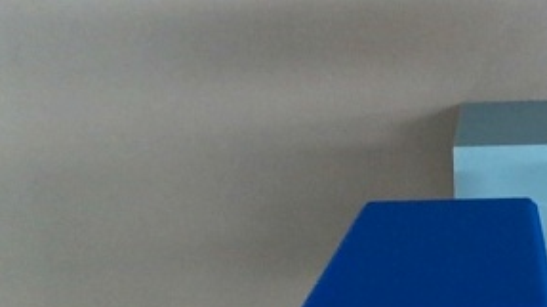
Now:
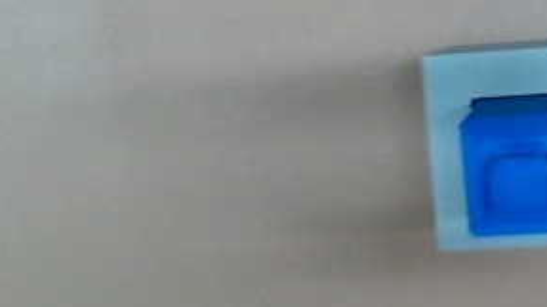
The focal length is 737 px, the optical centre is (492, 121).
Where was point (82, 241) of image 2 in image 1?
out of view
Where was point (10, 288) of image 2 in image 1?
out of view
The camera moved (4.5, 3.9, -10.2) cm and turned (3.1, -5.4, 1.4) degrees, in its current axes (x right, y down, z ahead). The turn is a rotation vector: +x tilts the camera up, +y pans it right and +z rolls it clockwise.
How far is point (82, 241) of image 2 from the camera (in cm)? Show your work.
Same point in image 1: out of view, so can't triangulate
Depth by eye ~ 44.3 cm
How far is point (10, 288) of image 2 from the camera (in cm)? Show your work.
Same point in image 1: out of view, so can't triangulate
Depth by eye ~ 45.1 cm
